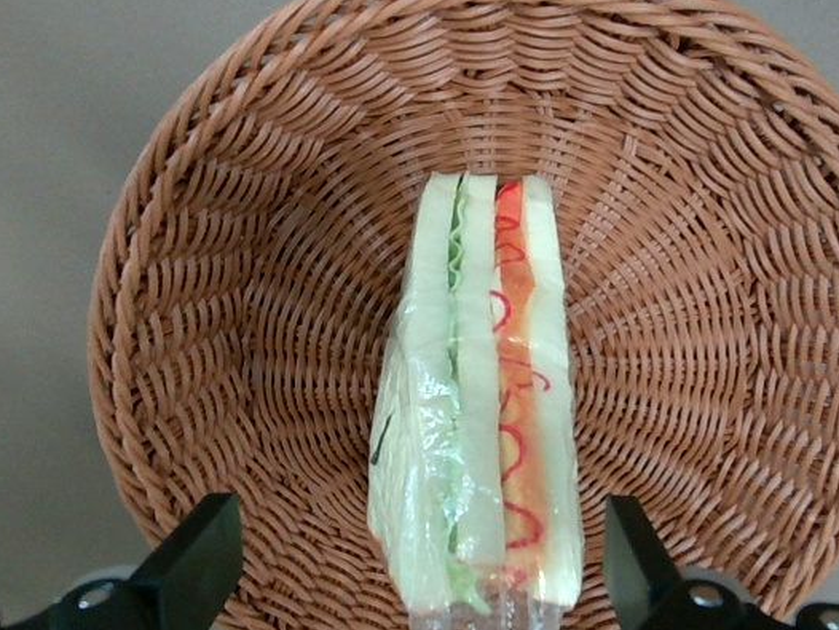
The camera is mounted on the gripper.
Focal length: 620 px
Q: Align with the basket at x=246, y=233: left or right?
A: Left
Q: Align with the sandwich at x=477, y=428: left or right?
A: Right
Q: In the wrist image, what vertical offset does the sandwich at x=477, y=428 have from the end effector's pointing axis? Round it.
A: 2 cm up
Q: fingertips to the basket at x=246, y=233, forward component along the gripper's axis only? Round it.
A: 9 cm
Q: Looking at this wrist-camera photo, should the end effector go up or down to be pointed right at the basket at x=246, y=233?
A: Up
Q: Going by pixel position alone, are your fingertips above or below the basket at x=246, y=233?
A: Below
